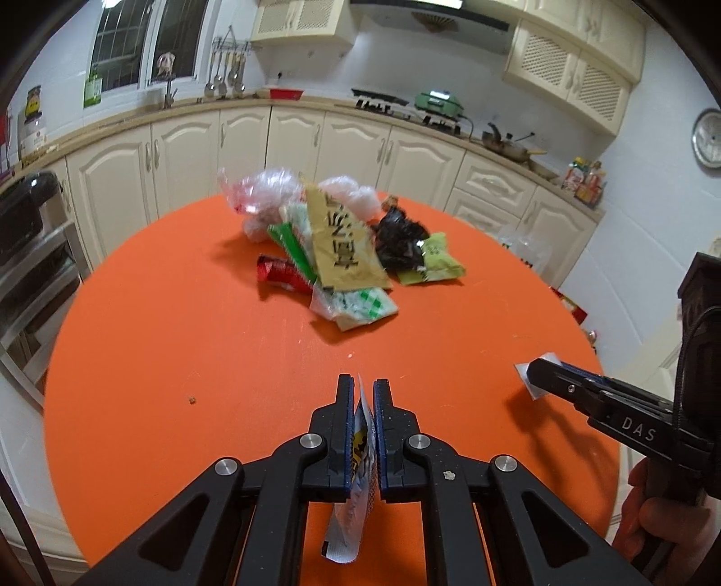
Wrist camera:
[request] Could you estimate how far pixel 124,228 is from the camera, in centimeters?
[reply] 85.6
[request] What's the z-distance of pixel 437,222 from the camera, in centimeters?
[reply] 40.9
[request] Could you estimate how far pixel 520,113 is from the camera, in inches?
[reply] 50.2
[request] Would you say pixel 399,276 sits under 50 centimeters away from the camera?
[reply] yes
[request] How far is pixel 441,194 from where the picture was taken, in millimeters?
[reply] 1354
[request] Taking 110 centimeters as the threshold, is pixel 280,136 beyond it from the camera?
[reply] yes
